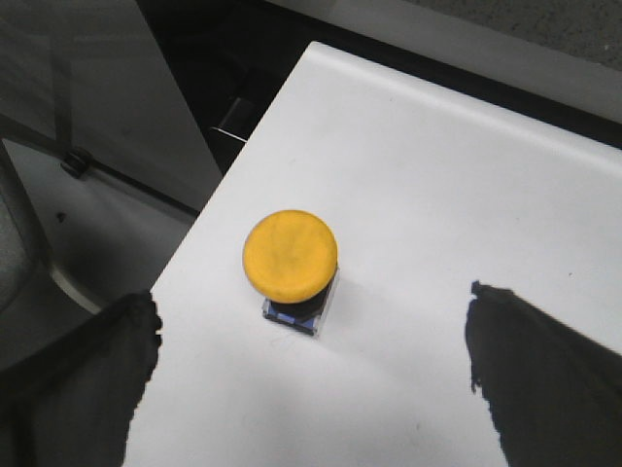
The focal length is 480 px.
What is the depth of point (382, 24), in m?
0.295
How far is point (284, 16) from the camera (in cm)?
33.2
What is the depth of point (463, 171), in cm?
27.9
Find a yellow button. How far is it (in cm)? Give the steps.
Location: (290, 248)
Endpoints: (257, 289), (323, 222)
Apparent size = √((323 - 257)² + (289 - 222)²) = 94 px
Physical size ≈ 3.7 cm
Distance = focal length · physical size / apparent size = 480 · 3.7 / 94 = 18.9 cm
